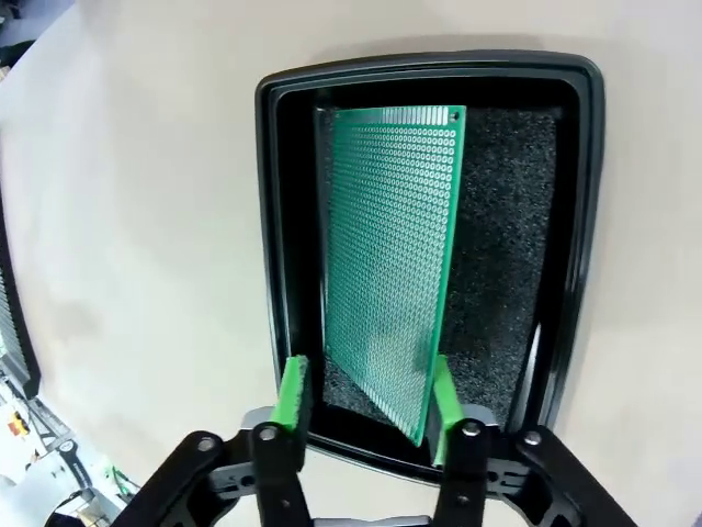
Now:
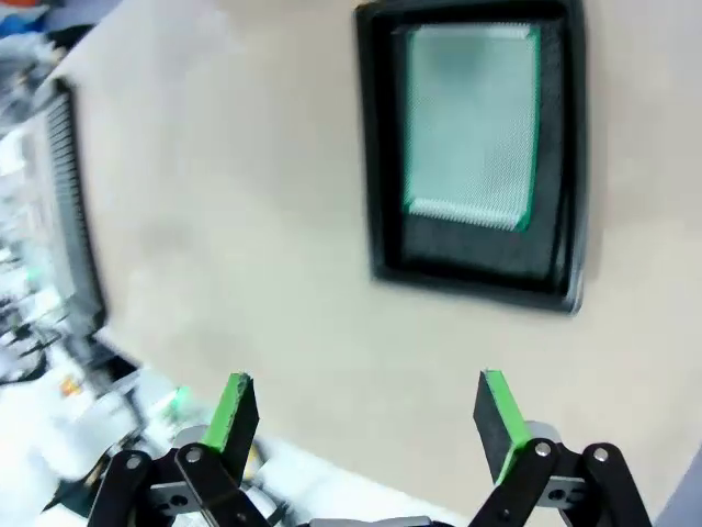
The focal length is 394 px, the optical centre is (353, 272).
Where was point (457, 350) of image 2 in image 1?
[393, 495]
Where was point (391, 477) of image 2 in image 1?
out of view
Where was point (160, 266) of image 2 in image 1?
[78, 349]
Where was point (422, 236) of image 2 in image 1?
[342, 387]
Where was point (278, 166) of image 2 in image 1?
[179, 274]
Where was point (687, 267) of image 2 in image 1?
[670, 425]
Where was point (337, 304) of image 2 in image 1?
hidden
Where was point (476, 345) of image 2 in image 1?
[414, 493]
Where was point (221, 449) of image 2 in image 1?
on the gripper
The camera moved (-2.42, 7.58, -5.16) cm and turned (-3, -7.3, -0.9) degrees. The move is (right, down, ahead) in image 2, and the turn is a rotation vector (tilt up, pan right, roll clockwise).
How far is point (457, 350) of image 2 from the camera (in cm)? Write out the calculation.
Same point in image 1: (393, 495)
Lens distortion: too large to triangulate
Depth by eye ≈ 28.1 cm
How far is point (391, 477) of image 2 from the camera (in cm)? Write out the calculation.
Same point in image 1: out of view, so can't triangulate
Depth by eye ≈ 36.5 cm
